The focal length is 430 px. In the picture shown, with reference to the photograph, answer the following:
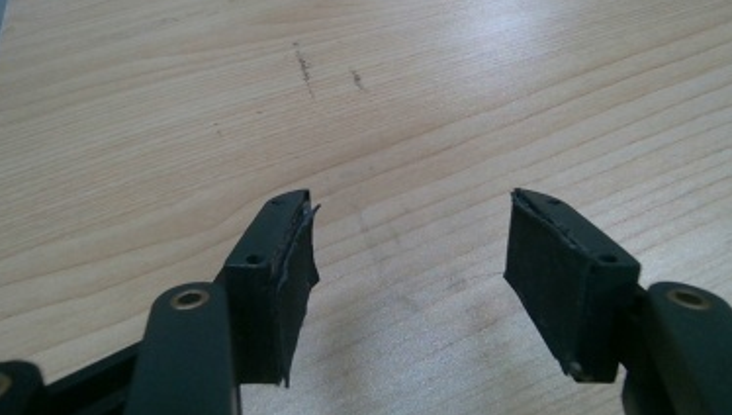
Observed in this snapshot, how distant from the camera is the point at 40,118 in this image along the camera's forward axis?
19.7cm

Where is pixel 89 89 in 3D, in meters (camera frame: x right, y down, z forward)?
(-0.134, -0.058, 0.204)

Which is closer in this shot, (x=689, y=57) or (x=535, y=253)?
(x=535, y=253)

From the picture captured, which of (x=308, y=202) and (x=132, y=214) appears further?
(x=132, y=214)

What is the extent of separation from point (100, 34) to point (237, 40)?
3.23 inches

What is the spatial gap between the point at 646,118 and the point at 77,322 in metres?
0.216

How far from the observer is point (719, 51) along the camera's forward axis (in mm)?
175

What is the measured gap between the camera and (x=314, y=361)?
0.126 m

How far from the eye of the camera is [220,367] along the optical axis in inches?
2.20

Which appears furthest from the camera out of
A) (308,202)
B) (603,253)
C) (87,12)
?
(87,12)

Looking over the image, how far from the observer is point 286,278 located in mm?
80

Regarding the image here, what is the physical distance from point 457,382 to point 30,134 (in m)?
0.209

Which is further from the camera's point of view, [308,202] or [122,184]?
[122,184]

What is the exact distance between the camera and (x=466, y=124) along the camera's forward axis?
0.168m

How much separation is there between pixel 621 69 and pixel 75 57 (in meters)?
0.264

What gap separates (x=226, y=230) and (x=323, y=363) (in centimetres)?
6.0

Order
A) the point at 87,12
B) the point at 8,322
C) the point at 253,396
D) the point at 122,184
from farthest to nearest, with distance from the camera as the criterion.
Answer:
the point at 87,12
the point at 122,184
the point at 8,322
the point at 253,396

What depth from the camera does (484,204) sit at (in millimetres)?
148

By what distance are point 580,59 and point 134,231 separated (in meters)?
0.194

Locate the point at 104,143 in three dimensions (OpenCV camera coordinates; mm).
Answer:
(-113, -28, 183)

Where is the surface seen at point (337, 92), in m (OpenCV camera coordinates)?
(-0.012, -0.050, 0.185)

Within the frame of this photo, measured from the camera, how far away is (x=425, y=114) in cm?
17.3

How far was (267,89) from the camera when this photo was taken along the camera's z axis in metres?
0.191
